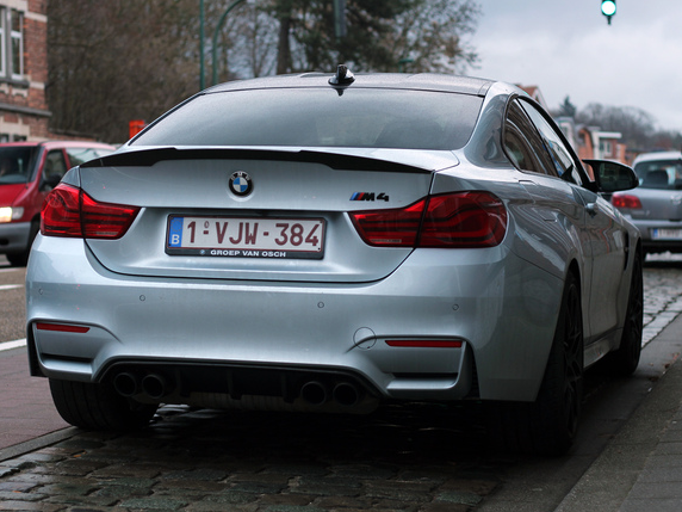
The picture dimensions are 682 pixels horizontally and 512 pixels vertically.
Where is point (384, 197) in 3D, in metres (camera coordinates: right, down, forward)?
(0.15, -0.20, 4.43)

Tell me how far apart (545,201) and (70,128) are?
44.3 metres

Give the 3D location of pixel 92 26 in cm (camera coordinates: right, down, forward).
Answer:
(-889, -819, 4575)

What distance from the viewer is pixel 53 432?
5.55 m

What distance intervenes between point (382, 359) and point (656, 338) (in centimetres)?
533

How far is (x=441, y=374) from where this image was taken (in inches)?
174

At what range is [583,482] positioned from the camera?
4.55 m

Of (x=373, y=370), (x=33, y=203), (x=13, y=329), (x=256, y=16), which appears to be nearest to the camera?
(x=373, y=370)

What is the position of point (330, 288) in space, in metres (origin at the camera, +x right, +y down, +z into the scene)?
(-0.03, 0.11, 4.40)

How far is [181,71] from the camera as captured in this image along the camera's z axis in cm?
4856

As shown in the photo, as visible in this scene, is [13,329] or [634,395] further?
[13,329]

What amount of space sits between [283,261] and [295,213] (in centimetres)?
18

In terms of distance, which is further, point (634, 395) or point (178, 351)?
point (634, 395)

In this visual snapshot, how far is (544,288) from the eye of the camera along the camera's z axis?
15.7ft

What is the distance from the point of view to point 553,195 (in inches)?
211

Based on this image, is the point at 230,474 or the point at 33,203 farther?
the point at 33,203

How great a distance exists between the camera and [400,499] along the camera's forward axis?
4.39 meters

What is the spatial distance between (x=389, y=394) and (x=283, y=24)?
48.8 m

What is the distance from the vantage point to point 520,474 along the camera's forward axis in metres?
4.82

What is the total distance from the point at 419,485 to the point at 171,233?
4.19ft

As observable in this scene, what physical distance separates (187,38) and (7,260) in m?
30.7

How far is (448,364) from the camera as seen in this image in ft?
14.4

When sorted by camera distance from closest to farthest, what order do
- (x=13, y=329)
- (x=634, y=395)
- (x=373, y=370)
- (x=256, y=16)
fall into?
(x=373, y=370), (x=634, y=395), (x=13, y=329), (x=256, y=16)
